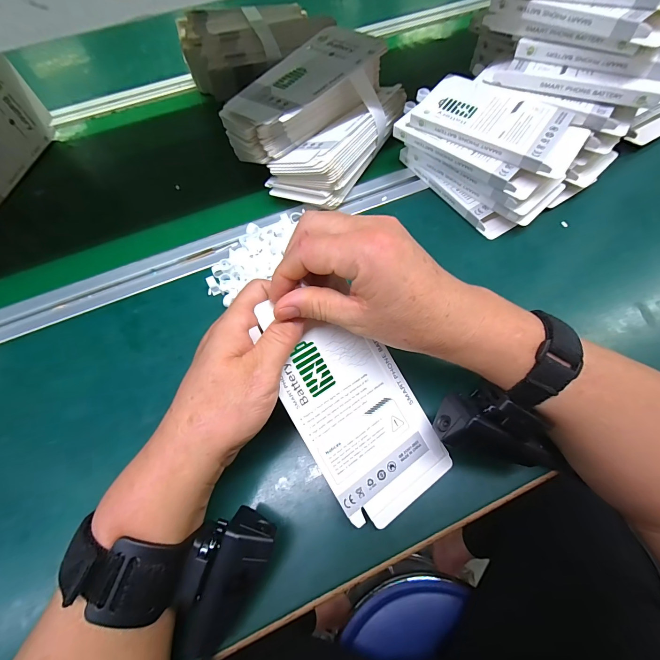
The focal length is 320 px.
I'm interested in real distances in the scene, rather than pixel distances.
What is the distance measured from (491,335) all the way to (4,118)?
0.576m

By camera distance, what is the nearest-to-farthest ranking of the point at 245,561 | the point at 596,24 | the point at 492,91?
the point at 245,561, the point at 596,24, the point at 492,91

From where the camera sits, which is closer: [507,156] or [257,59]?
[507,156]

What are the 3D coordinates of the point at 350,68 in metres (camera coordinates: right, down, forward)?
(0.021, -0.259, 0.315)

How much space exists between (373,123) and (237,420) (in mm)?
326

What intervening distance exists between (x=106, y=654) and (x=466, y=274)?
14.29 inches

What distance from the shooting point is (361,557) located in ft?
0.718

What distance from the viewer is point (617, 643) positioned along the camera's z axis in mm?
365

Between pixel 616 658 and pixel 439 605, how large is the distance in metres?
0.199

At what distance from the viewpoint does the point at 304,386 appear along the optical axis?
217 mm

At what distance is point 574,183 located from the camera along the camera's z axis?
0.326 metres

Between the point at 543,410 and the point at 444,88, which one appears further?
the point at 444,88

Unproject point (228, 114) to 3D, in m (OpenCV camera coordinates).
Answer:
(-0.107, -0.228, 0.336)

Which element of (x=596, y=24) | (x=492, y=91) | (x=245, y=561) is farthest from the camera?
(x=492, y=91)

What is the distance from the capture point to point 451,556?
26.16 inches

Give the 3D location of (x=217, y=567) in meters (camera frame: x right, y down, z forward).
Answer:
(-0.064, 0.134, 0.180)

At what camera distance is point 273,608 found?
0.684 feet

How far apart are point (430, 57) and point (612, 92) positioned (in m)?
0.362

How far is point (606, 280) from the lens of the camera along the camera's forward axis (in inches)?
12.11

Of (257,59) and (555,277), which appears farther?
(257,59)

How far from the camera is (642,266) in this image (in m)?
0.314

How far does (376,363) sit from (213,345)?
11.7 centimetres

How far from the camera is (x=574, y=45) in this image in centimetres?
29.7
